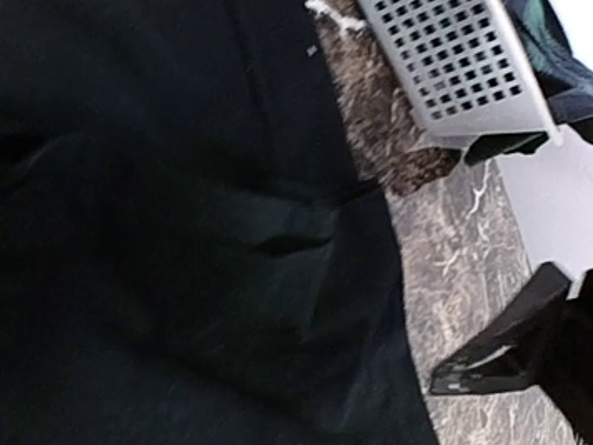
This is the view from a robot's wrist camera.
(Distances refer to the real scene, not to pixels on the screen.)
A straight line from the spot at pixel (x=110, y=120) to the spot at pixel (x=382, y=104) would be 26.0 cm long.
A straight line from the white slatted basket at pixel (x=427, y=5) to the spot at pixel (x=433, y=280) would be 19.4 cm long.
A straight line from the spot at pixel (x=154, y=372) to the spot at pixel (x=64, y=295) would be 4.1 cm long.
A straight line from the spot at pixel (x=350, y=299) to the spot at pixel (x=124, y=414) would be 12.9 cm long.
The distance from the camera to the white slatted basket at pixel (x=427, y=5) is 38.0 cm.
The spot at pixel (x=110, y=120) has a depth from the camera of 18.4 cm.
